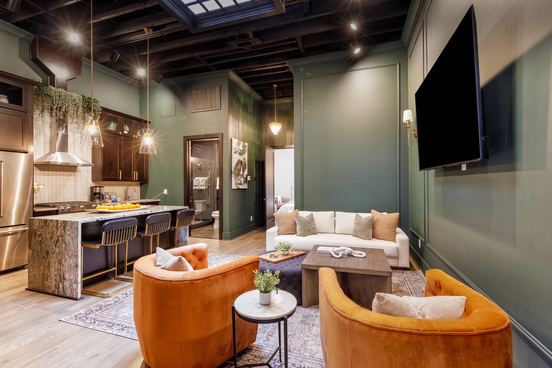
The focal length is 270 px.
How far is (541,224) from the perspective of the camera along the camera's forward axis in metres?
1.28

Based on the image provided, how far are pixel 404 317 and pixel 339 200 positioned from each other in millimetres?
3941

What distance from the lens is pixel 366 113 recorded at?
4801mm

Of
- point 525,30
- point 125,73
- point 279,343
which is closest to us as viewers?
point 525,30

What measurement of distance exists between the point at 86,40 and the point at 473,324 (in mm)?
6193

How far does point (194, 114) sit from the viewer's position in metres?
6.20

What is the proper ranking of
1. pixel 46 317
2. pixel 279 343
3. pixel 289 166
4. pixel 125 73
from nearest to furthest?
pixel 279 343 < pixel 46 317 < pixel 125 73 < pixel 289 166

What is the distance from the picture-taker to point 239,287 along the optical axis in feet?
5.90

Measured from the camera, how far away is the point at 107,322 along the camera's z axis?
241 centimetres

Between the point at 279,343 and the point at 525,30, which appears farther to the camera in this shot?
the point at 279,343

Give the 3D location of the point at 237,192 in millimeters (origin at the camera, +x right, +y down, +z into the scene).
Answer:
(-897, 190, 6332)

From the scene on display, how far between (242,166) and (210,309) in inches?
196

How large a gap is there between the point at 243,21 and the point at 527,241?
11.7 ft

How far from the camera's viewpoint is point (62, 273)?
2947 mm

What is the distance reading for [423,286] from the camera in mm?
3166

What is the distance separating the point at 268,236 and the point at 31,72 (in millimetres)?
4728

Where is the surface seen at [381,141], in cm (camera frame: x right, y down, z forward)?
(185, -74, 470)

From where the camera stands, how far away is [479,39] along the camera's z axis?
1971mm

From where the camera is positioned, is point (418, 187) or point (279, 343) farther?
point (418, 187)

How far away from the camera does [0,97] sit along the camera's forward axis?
12.4 feet

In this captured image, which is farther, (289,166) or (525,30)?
(289,166)

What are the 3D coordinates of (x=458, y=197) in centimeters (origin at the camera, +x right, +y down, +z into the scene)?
(160, 12, 236)

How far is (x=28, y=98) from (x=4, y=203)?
5.21 ft
